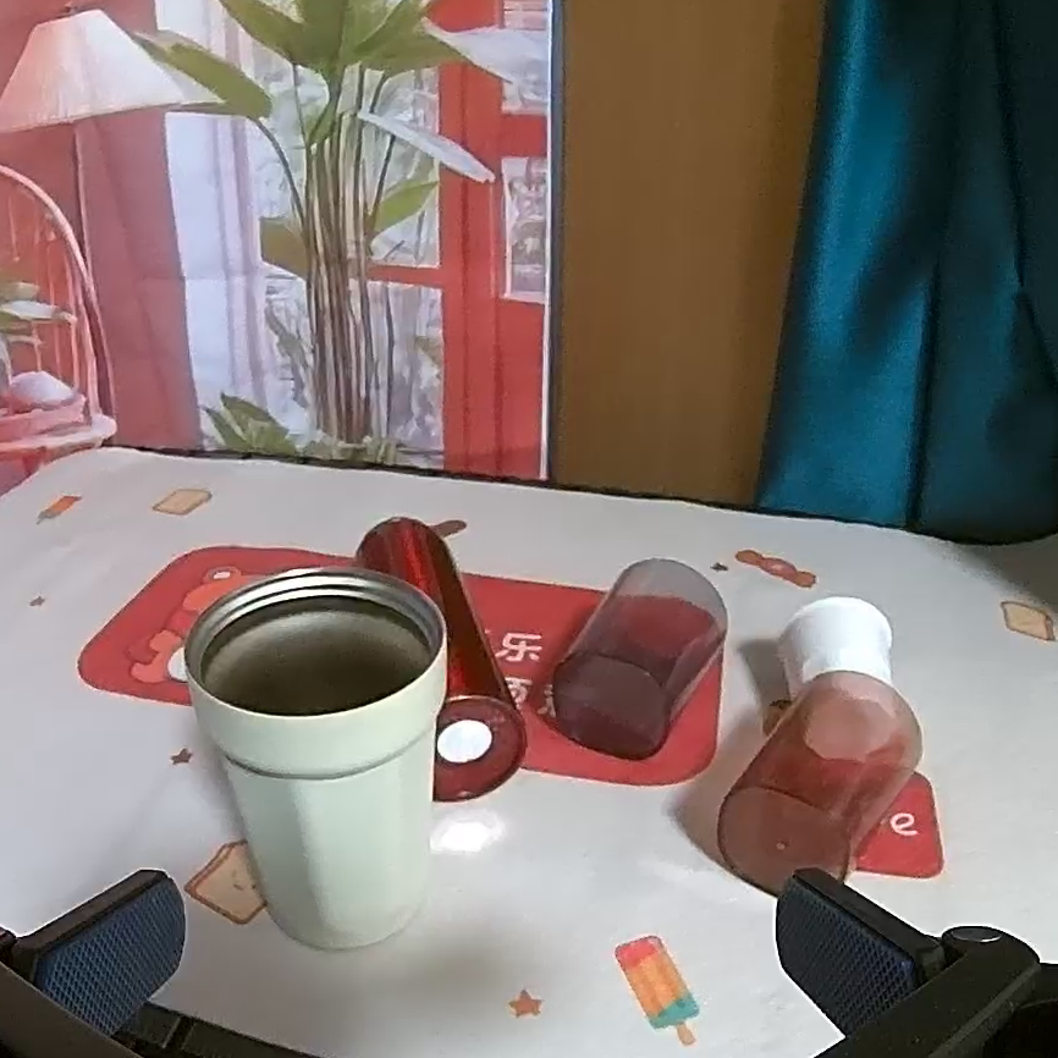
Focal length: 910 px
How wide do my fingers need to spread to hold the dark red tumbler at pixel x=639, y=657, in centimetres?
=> Close to 5.9 cm.
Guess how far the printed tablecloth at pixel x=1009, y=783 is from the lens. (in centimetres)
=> I'd say 40.7 cm.
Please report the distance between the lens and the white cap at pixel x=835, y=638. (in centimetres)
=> I'd estimate 41.9 cm.
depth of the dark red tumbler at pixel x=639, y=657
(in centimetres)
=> 40.7 cm from the camera.
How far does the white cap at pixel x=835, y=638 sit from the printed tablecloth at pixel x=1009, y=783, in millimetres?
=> The distance is about 120 mm.
